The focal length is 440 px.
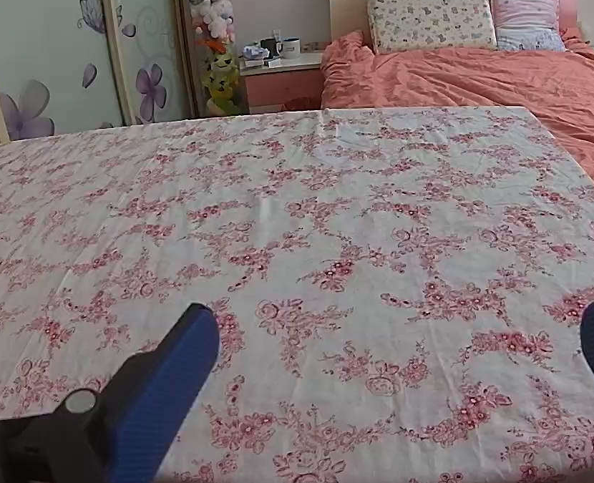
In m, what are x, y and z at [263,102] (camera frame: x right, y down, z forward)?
(-0.196, -0.715, 2.229)

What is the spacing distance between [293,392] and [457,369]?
10.7 centimetres

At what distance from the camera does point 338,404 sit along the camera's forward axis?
26.0 cm

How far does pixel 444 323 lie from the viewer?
0.300 meters

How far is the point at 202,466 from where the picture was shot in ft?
0.770

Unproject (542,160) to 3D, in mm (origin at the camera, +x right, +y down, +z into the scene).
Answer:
(299, -97, 474)

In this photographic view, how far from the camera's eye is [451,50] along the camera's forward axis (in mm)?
1969

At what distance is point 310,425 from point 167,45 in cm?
237.9

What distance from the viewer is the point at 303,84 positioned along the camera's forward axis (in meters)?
2.137

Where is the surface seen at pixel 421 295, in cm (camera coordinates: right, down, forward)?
(9.4, 4.2, 32.6)

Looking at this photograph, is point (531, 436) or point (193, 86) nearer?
point (531, 436)

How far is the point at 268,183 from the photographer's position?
0.505 meters

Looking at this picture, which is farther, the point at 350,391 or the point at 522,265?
the point at 522,265

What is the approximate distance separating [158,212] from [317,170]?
19.3 centimetres

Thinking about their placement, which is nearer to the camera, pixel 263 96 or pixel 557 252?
pixel 557 252

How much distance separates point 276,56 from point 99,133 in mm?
1728

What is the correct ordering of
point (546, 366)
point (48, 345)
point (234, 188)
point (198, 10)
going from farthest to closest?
1. point (198, 10)
2. point (234, 188)
3. point (48, 345)
4. point (546, 366)

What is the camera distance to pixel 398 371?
0.274m

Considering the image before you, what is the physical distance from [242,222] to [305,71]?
185.2 centimetres

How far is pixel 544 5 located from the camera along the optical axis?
1935mm

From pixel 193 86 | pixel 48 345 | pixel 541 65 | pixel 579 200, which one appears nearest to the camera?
pixel 48 345

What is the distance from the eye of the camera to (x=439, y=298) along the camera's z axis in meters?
0.321

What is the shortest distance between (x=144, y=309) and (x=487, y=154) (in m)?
0.429
